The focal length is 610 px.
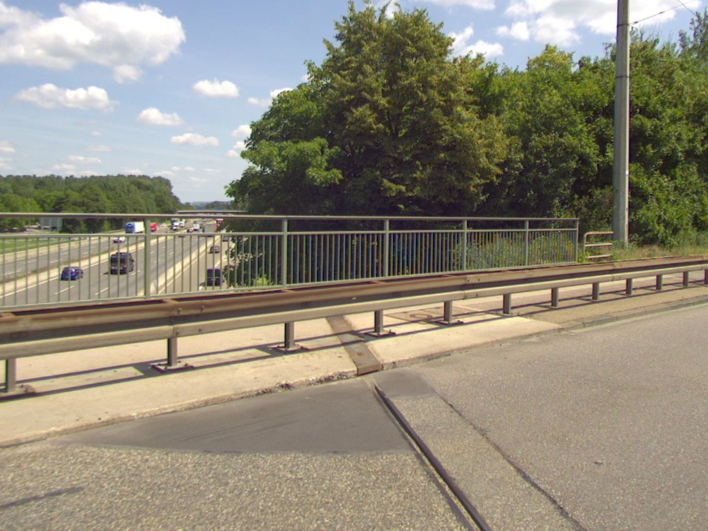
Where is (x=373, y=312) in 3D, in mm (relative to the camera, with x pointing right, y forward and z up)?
(207, 6912, -501)

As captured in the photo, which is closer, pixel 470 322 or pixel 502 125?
pixel 470 322

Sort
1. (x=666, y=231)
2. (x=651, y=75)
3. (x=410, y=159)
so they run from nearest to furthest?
(x=410, y=159)
(x=666, y=231)
(x=651, y=75)

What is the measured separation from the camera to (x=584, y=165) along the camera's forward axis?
21148mm

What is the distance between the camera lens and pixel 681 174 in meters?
23.4

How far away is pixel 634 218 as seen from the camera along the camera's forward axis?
2138cm

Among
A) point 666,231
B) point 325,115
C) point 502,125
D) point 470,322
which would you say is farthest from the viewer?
point 666,231

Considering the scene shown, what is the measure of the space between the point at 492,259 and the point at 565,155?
508 cm

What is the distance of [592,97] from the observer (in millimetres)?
23355

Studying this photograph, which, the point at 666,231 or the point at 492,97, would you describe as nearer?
the point at 492,97

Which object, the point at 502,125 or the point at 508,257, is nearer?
the point at 508,257

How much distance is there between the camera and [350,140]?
54.9 feet

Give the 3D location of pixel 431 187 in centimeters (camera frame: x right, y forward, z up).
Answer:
(220, 1721, 213)

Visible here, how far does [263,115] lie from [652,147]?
45.4 ft

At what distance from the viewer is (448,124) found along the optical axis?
18661 millimetres

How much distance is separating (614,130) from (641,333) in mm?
15172

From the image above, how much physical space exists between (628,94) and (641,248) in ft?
16.3

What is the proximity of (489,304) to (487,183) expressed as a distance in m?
10.1

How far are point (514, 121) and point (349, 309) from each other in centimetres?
1536

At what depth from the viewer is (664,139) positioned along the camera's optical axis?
22159mm

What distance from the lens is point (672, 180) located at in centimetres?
2288

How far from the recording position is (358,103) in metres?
18.4

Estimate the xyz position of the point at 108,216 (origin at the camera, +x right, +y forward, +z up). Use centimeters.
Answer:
(-341, 836, 66)
